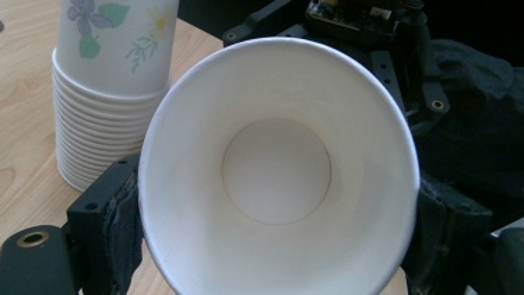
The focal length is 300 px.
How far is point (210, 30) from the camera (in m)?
0.533
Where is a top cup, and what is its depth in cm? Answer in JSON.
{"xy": [113, 55], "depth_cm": 15.9}
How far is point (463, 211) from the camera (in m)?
0.068
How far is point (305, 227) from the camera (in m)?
0.125
